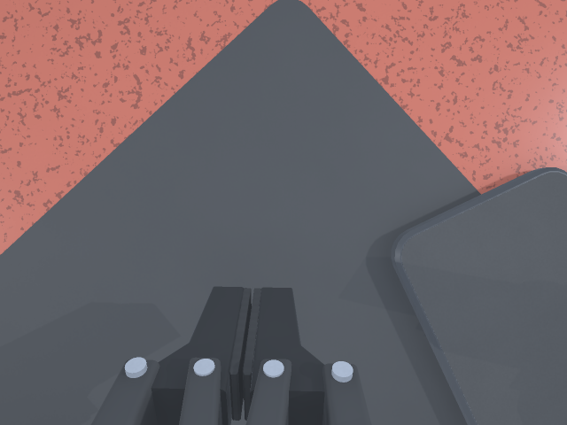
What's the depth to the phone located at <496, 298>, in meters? 0.148 meters.
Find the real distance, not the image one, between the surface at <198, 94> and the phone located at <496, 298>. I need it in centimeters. 13.5 centimeters.
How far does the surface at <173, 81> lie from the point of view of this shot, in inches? 6.0 inches.
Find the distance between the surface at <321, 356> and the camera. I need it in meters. 0.155 meters.
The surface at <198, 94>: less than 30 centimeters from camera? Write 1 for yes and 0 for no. 1
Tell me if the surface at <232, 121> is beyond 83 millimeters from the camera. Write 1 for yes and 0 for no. 1
